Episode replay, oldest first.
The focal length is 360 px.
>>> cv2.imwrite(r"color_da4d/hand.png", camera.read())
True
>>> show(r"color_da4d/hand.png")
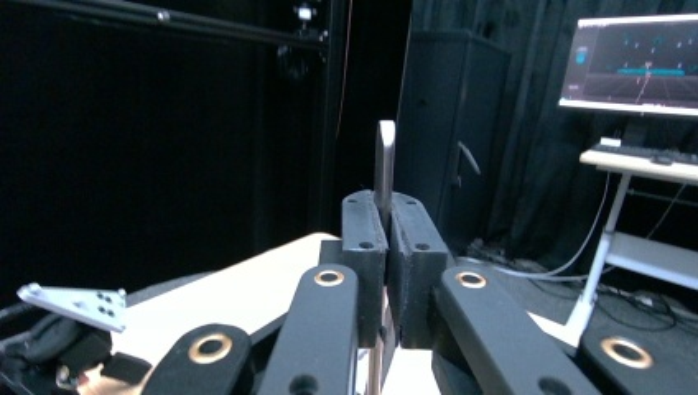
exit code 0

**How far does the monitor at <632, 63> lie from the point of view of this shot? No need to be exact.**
138 cm

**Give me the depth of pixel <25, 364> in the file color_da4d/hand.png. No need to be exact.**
23 cm

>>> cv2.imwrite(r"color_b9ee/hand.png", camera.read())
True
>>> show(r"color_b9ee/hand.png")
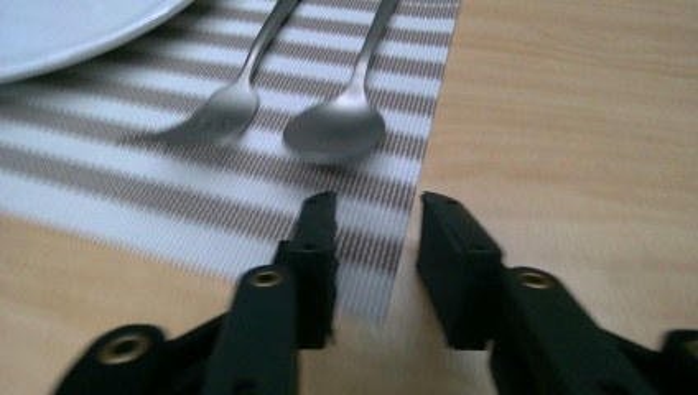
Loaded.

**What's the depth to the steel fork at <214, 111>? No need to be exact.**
15 cm

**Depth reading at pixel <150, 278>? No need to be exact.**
11 cm

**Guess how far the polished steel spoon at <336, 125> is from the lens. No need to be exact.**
14 cm

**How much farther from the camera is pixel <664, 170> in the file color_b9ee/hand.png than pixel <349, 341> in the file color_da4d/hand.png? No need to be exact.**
7 cm

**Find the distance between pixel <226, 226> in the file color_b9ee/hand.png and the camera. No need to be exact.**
12 cm

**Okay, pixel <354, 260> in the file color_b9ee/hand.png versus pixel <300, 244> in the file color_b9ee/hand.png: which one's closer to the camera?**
Pixel <300, 244> in the file color_b9ee/hand.png

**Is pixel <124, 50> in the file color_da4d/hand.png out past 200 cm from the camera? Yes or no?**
No

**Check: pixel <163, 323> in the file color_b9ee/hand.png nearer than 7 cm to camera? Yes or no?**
No

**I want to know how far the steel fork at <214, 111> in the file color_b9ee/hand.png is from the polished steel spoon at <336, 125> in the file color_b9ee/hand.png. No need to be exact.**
5 cm

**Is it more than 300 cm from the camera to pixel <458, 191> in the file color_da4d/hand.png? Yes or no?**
No

